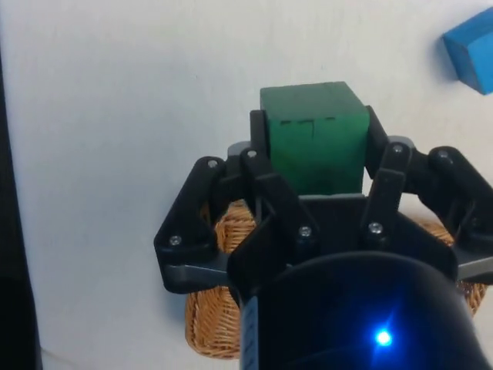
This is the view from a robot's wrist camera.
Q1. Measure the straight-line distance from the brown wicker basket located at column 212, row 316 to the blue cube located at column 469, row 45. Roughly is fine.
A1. 14 inches

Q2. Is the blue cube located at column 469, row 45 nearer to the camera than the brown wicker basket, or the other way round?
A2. The blue cube

